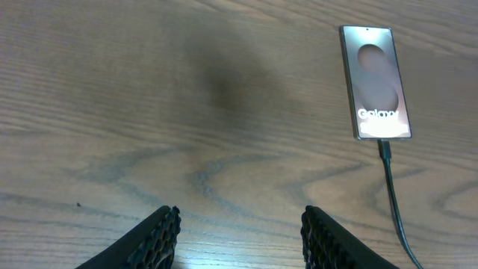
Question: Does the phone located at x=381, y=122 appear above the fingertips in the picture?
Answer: yes

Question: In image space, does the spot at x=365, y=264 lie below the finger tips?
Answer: yes

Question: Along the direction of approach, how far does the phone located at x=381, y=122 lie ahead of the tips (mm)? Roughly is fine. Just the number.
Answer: 211

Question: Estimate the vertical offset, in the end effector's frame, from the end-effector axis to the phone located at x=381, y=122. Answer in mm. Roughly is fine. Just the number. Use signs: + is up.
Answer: -47

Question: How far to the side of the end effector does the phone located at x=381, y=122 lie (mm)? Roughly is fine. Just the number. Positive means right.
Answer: 178

